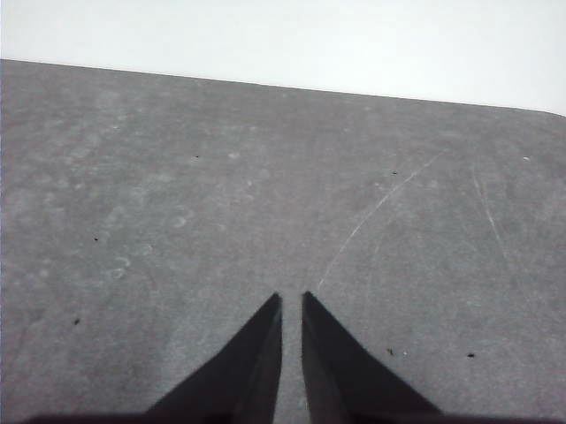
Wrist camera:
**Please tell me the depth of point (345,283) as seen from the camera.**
roughly 30.3cm

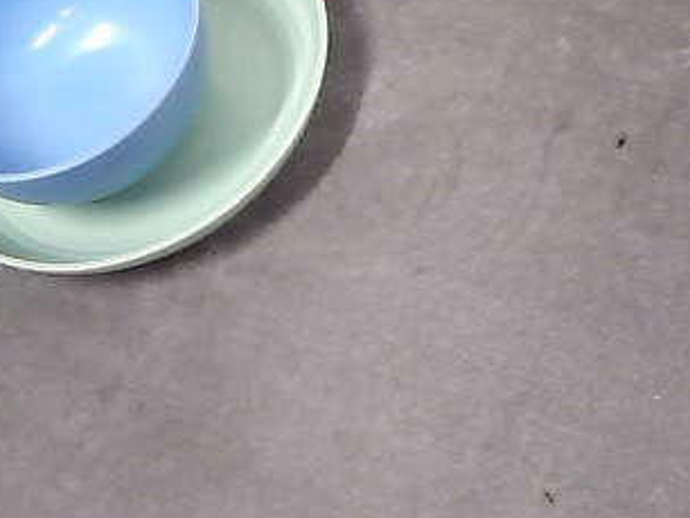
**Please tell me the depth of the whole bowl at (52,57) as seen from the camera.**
roughly 47.5cm

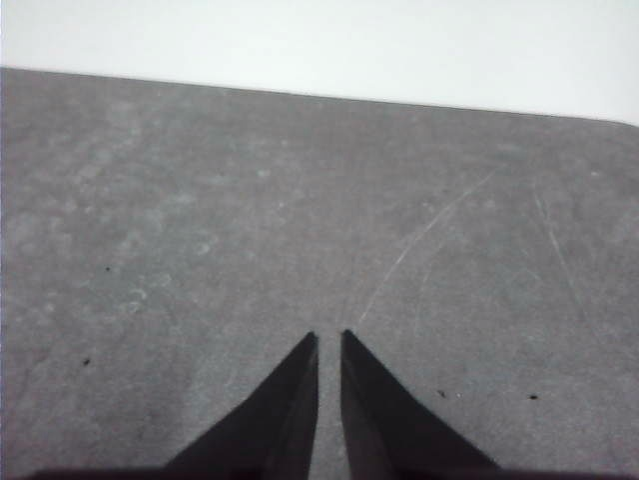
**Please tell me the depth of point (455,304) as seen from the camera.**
roughly 32.0cm

